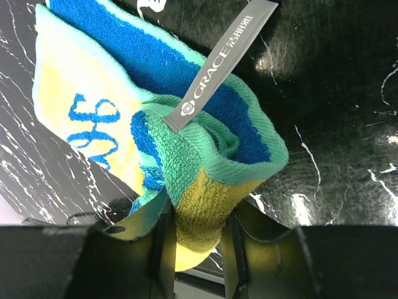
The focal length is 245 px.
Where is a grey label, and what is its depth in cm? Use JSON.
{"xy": [218, 56], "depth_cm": 10.3}
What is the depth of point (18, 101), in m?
0.268
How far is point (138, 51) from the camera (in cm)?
13.7
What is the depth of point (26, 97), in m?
0.254
